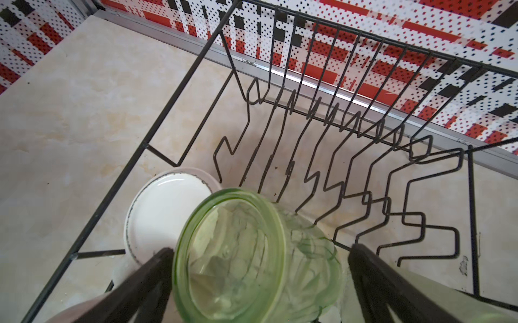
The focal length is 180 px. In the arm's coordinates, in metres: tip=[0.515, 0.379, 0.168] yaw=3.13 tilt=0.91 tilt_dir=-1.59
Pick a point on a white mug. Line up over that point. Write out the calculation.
White mug: at (165, 209)
Where the gripper would land: (260, 261)
Offset right in the image ≈ -0.074 m
Offset up in the image ≈ 0.032 m
Image right, in the arm's axes = (cos(yaw), sin(yaw)) = (cos(3.13), sin(3.13)) = (-1.000, 0.012)
Image up, in the arm's axes = (-sin(yaw), cos(yaw)) = (-0.012, -1.000)
Move = offset right × image right + offset up × image up = -0.074 × (-1.000, 0.012) + 0.032 × (-0.012, -1.000) = (0.074, -0.033) m
Target = tip + move = (0.515, 0.379) + (0.074, -0.033) = (0.589, 0.346) m
Length of the move = √(0.074² + (-0.033)²) = 0.081 m
Lined up before the move (within 0.02 m)? 0.081 ≥ 0.02, so no
